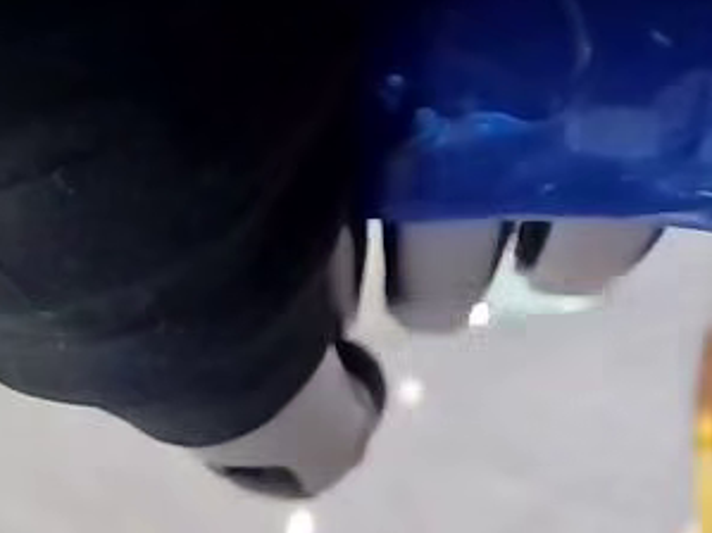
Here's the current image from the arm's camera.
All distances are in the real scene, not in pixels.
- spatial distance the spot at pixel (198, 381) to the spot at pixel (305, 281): 1.7 centimetres
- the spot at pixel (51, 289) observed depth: 6.8 centimetres
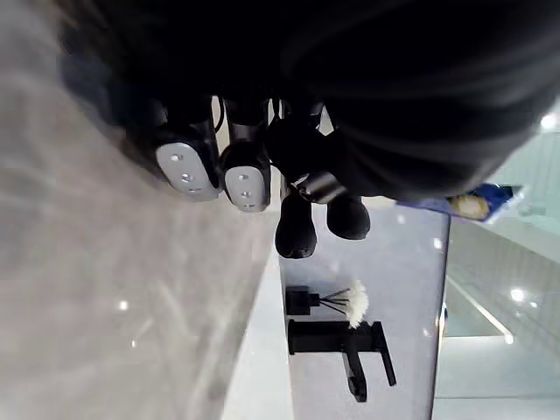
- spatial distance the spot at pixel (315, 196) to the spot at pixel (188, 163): 4.2 centimetres
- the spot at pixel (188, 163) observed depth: 8.4 centimetres
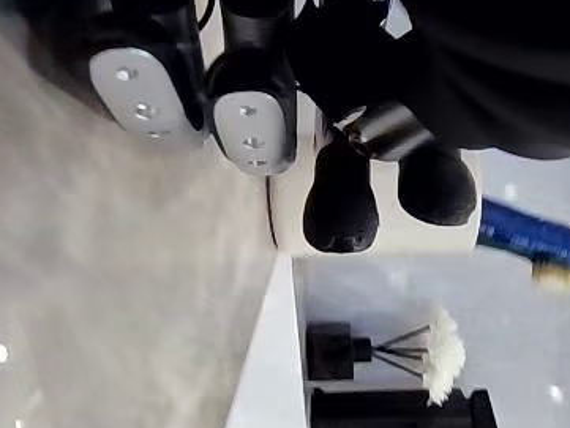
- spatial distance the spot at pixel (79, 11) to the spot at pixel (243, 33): 3.3 centimetres
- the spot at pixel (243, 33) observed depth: 8.9 centimetres
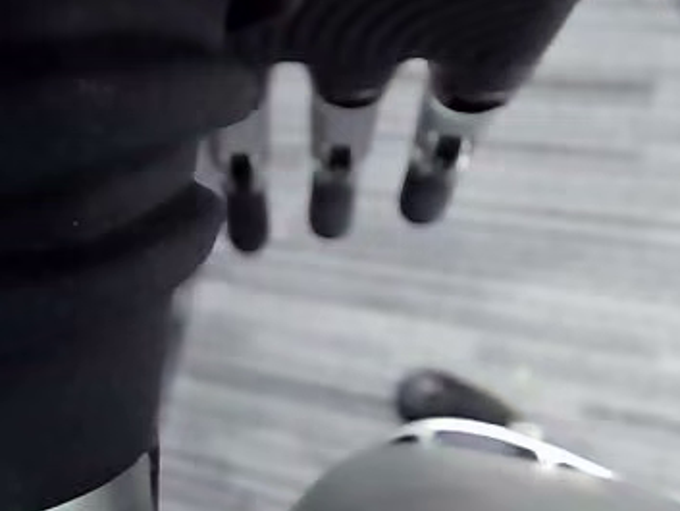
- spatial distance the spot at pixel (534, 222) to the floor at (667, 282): 11.7 centimetres
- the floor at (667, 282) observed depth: 50.6 centimetres
